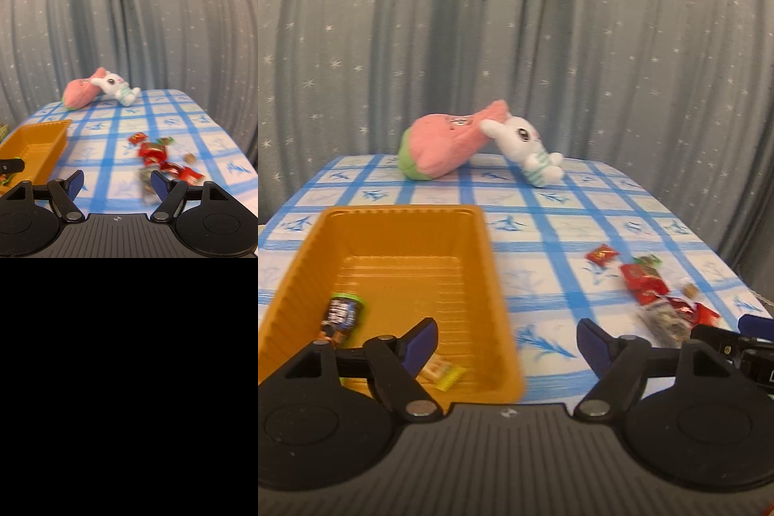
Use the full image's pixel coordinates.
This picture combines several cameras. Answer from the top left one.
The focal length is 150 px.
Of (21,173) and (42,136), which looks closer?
(21,173)

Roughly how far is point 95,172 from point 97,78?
0.40m

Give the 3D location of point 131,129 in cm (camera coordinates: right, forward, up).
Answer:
(0.7, 44.2, -0.3)

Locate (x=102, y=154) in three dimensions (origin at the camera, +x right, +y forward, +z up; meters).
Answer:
(-0.065, 0.359, -0.063)

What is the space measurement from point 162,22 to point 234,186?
83.6 centimetres

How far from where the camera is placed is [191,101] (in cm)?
60.9

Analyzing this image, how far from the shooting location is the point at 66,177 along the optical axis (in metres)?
0.30

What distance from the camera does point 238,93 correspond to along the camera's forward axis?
2.726 feet

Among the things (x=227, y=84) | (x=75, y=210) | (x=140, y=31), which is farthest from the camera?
(x=227, y=84)

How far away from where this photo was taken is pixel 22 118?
0.92 metres

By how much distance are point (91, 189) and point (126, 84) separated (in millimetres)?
475

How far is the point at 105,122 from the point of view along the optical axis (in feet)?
1.63

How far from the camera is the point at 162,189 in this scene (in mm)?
98

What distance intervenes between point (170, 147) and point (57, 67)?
80.5cm

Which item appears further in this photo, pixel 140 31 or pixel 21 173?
pixel 140 31

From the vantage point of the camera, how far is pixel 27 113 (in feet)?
2.97

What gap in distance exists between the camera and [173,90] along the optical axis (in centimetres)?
77.3

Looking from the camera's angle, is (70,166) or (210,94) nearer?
(70,166)

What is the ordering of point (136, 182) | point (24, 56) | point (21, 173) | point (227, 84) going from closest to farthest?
point (136, 182), point (21, 173), point (24, 56), point (227, 84)

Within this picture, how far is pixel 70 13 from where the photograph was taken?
1.997ft

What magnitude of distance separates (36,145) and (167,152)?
15.77 inches

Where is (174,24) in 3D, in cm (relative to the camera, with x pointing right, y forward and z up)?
(27.1, 65.9, 59.4)

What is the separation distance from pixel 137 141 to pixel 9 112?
1.15 meters
